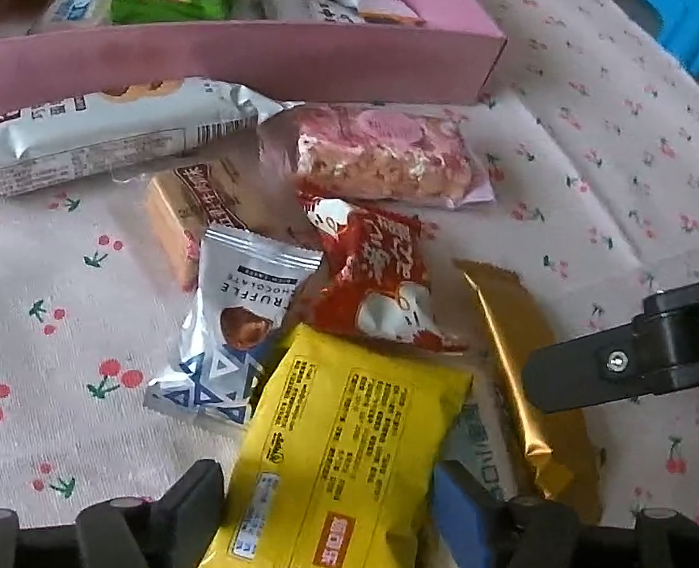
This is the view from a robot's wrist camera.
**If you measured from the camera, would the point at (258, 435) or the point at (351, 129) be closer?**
point at (258, 435)

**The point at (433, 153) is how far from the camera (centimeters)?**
23.2

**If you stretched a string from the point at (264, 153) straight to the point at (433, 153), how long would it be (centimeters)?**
6.6

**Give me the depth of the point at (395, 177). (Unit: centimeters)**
23.3

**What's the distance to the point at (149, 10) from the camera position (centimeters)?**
23.7

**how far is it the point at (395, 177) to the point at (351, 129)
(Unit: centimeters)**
2.5

